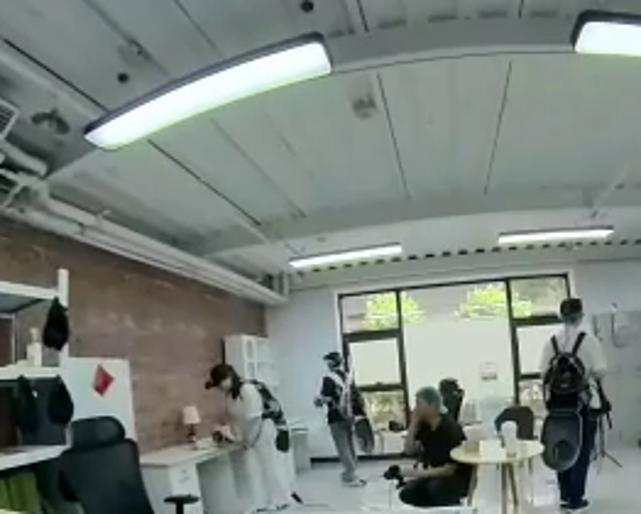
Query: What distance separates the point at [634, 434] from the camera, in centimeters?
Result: Somewhere near 483.9 centimeters.
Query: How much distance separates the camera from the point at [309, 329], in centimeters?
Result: Estimated at 704.4 centimeters.
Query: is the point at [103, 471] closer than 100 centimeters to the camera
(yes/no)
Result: no
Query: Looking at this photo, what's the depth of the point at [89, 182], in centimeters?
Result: The depth is 403.4 centimeters.
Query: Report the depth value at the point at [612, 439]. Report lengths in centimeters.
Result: Approximately 494.3 centimeters.
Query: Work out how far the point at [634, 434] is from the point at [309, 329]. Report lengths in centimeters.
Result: Just about 647.5 centimeters.
